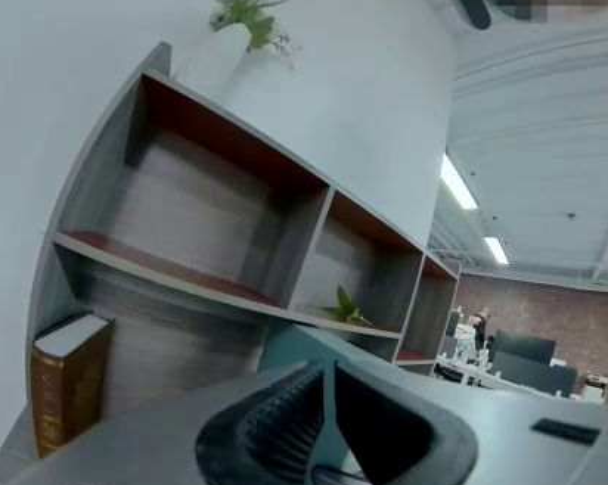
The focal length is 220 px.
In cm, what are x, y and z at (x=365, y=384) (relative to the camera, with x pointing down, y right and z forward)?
(5.7, 2.4, 7.8)

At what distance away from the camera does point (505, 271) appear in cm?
361.1

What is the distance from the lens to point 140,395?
0.307 m

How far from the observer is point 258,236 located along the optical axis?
1.387 feet

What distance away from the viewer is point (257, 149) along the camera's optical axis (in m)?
0.310

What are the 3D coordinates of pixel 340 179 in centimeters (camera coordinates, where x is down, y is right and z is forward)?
(-15.6, 8.7, 52.7)

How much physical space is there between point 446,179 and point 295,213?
206.6 centimetres

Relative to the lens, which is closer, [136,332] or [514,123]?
[136,332]

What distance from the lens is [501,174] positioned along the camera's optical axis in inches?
74.71

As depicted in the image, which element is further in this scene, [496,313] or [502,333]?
[496,313]

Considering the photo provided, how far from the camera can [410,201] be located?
0.680m

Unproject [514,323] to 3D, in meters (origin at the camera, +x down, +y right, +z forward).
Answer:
(1.588, 4.104, 3.118)

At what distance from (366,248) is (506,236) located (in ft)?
12.938

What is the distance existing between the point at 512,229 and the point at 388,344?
3.732 metres

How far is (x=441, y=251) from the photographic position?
14.033 ft

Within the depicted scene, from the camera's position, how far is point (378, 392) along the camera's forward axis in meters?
0.070

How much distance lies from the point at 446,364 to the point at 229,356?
2431 mm

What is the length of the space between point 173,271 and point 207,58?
0.320 metres

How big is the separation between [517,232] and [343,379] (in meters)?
4.167

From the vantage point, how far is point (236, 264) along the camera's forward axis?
0.402 meters

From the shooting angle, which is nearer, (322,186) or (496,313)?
(322,186)

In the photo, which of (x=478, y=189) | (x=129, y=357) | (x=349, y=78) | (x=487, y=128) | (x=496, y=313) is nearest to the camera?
(x=129, y=357)

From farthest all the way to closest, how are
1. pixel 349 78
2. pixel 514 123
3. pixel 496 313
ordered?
pixel 496 313 → pixel 514 123 → pixel 349 78
